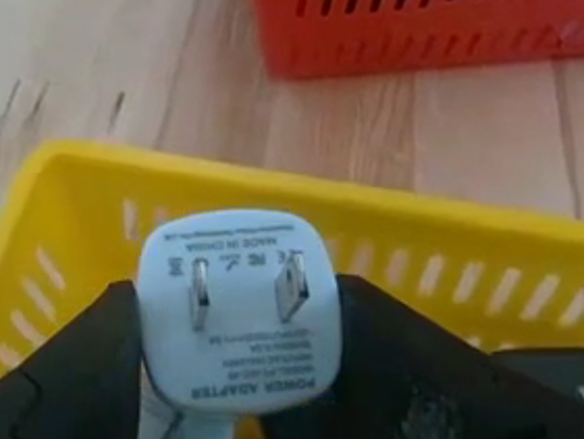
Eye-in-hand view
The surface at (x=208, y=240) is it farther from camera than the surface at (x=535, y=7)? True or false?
False.
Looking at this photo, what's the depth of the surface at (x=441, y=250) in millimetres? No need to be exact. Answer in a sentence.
From the viewpoint of this photo, the surface at (x=441, y=250) is 134 mm away.
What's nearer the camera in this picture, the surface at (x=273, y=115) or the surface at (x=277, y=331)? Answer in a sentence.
Of the two, the surface at (x=273, y=115) and the surface at (x=277, y=331), the one nearest the camera is the surface at (x=277, y=331).
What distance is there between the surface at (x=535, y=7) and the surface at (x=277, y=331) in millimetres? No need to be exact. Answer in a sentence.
Taking depth into account, the surface at (x=535, y=7) and the surface at (x=277, y=331) are 150 mm apart.
